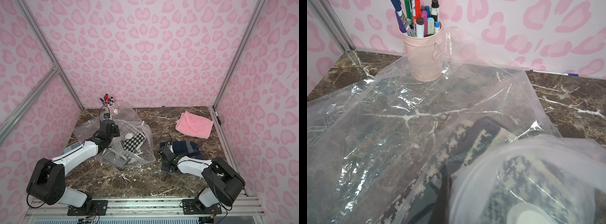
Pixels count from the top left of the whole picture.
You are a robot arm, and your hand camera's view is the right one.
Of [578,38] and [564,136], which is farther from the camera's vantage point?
[578,38]

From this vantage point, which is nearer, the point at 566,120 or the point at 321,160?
the point at 321,160

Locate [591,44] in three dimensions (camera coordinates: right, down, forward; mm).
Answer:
(367, -174, 358)

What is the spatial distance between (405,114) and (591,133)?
1.422 feet

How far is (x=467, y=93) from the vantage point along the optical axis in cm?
33.5

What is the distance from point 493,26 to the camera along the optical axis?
34.4cm

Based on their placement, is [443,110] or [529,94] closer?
[443,110]

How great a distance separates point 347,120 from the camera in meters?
0.271

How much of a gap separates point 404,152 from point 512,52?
15.68 inches

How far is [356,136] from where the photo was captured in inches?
10.09

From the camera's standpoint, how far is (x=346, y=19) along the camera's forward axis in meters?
0.358

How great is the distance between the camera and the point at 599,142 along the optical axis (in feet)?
0.961

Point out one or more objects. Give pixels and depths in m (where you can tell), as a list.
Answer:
- pen [551,72]: 0.409 m
- crinkly clear vacuum bag [391,117]
- black-and-white houndstooth blanket [480,139]

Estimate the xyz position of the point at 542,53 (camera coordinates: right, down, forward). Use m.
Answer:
(0.259, -0.166, 0.389)

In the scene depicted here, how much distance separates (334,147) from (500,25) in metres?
0.471

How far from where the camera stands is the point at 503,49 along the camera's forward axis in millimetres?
389

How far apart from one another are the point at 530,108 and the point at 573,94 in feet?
0.475

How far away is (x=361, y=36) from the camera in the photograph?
1.301 feet
